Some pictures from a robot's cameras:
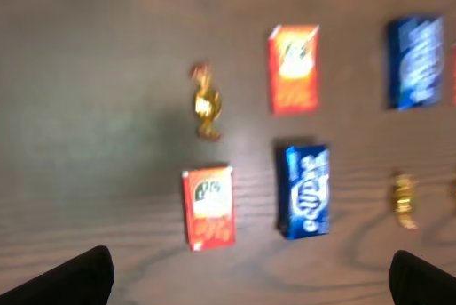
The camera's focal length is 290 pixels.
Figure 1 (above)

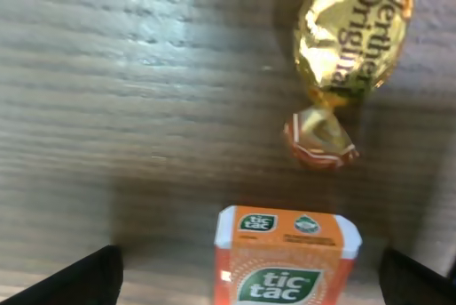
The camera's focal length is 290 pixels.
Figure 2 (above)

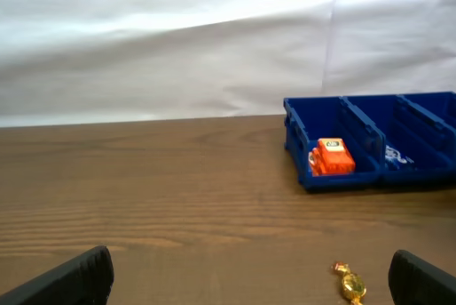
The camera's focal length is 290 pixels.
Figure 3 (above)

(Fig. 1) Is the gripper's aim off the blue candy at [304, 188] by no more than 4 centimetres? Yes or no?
No.

